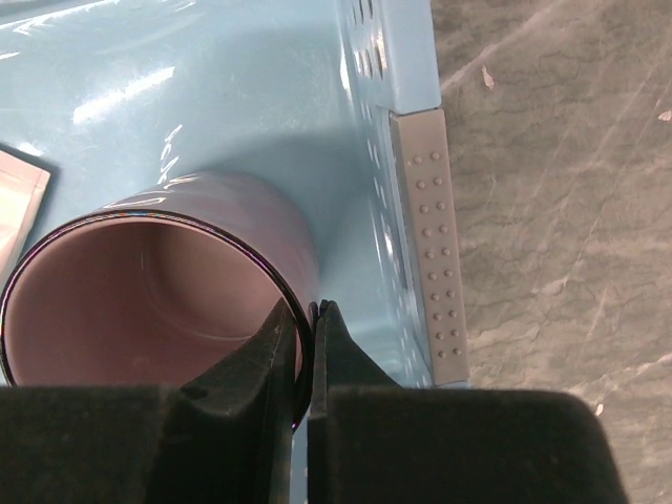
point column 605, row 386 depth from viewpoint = 24.3 centimetres.
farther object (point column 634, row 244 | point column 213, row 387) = Point column 634, row 244.
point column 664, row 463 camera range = 26.4 centimetres.
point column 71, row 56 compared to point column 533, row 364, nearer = Point column 71, row 56.
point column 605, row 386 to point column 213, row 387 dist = 23.8 centimetres.
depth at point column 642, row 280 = 21.9 centimetres.
